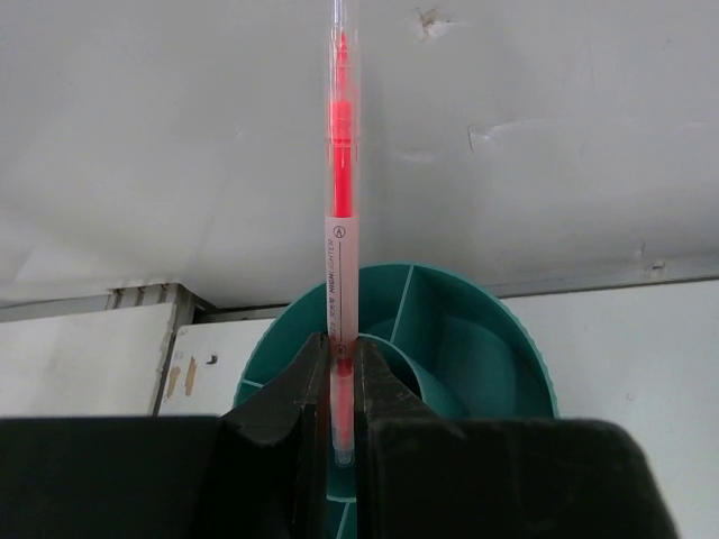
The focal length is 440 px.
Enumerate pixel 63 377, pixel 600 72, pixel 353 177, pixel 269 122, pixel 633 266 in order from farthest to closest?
pixel 63 377 → pixel 633 266 → pixel 269 122 → pixel 600 72 → pixel 353 177

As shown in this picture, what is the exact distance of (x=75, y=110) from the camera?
0.22 metres

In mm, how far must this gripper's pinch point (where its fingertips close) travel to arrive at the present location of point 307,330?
88

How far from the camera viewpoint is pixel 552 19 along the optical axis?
0.16 m

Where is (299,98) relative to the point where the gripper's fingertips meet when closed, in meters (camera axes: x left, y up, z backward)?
(0.023, 0.098, -0.052)

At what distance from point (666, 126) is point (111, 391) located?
0.44 metres

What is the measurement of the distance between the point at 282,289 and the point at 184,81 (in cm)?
21.3

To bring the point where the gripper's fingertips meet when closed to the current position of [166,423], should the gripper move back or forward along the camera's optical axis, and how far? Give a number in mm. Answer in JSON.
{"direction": "back", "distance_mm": 116}

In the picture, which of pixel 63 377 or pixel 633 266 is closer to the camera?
pixel 633 266

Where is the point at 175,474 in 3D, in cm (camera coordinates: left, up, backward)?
(1.4, -1.4, -3.2)

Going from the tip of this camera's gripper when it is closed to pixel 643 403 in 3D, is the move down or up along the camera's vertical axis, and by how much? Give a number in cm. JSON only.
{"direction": "down", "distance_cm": 5.0}

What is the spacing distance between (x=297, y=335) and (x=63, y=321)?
0.35 metres

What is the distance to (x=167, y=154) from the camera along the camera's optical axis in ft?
0.80

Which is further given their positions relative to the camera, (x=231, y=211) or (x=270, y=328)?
(x=231, y=211)

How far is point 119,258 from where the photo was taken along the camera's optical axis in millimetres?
369

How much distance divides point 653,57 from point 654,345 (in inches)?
5.68

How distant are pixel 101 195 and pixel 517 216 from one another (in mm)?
269

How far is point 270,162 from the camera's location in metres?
0.24

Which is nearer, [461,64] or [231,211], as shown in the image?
[461,64]

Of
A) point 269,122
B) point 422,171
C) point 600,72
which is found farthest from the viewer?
point 422,171

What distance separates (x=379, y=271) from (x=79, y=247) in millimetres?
276

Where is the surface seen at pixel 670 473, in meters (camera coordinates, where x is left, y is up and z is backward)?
(-0.150, -0.096, -0.212)

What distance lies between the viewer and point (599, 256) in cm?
29.2

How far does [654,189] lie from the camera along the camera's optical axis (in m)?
0.24

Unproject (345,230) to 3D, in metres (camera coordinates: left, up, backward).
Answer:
(0.005, 0.013, -0.123)

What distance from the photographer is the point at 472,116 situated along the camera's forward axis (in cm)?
20.3

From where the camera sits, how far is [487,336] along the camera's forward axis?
25.2 cm
